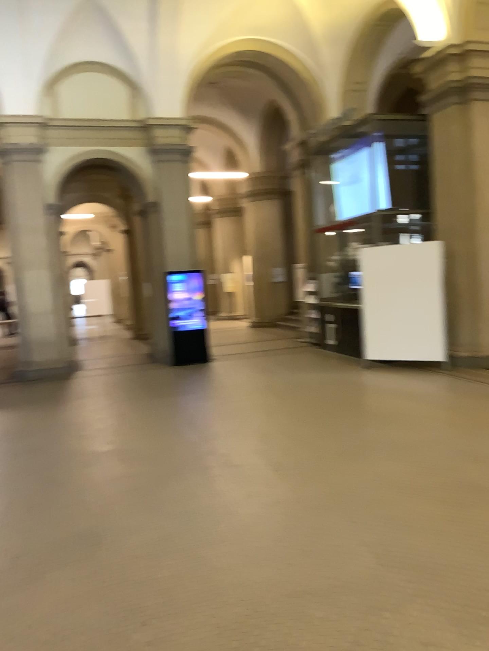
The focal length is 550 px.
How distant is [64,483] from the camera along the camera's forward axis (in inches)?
174

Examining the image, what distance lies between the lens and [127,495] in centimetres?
408

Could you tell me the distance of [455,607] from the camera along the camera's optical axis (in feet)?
8.21

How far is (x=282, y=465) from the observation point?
4.45 metres

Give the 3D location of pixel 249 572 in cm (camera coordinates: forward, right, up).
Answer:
(291, 3, -136)

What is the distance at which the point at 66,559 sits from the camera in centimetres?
321

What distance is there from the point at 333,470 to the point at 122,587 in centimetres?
195

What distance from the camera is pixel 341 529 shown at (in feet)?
10.9

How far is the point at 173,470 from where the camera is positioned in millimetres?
4527

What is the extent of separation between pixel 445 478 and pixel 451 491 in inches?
8.9

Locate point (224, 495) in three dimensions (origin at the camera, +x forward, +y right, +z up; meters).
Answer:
(3.94, -0.14, -1.29)

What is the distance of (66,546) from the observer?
3369mm

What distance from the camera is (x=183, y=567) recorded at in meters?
3.01

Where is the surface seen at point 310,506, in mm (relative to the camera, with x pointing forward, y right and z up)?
(3674, 453, -1266)
